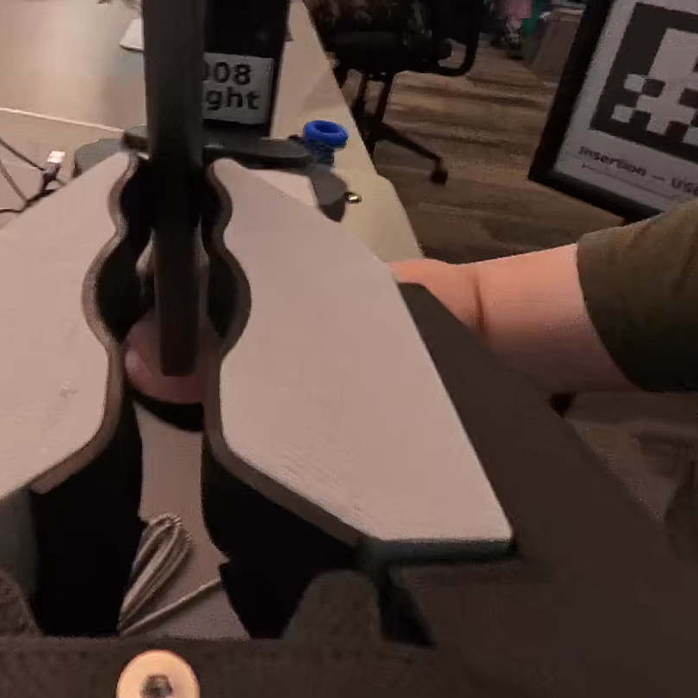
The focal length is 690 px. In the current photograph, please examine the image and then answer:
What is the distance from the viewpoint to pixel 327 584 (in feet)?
0.217

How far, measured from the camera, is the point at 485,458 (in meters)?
0.080

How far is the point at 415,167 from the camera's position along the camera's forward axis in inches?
108.92

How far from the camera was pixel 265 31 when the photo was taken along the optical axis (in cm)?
25.3

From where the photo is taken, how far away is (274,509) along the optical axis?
2.84 inches

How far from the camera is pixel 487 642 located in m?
0.067

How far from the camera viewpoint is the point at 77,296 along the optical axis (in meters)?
0.086

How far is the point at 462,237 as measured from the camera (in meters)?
2.387
